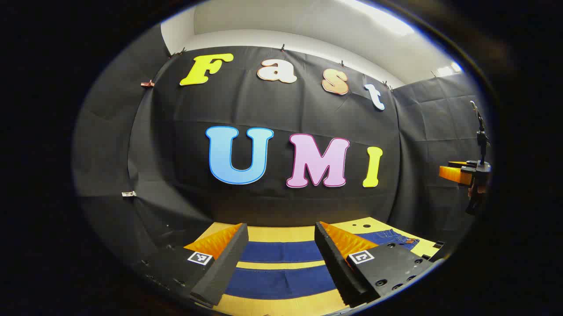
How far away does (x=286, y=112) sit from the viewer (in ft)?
2.29

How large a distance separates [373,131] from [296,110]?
0.56 m

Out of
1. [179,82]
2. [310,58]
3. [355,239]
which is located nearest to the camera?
[355,239]

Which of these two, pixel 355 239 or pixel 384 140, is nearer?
pixel 355 239

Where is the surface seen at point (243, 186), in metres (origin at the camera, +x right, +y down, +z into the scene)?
(-0.190, 0.144, 0.672)

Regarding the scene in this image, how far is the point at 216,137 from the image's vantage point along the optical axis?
25.04 inches

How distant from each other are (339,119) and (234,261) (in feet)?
2.80

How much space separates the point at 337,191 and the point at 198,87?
1063 mm

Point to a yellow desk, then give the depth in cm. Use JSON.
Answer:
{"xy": [281, 234], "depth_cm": 66.4}

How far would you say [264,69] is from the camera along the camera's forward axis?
68.9 cm

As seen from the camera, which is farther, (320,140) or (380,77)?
(380,77)

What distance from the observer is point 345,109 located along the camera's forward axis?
0.76m

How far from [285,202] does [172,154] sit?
2.270 ft

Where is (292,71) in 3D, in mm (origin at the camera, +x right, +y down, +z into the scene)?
(66, -631, 710)

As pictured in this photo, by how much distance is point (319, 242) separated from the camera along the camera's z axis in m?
0.12

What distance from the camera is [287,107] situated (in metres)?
0.70

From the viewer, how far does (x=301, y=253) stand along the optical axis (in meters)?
0.49

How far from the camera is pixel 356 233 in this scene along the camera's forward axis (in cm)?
62.3
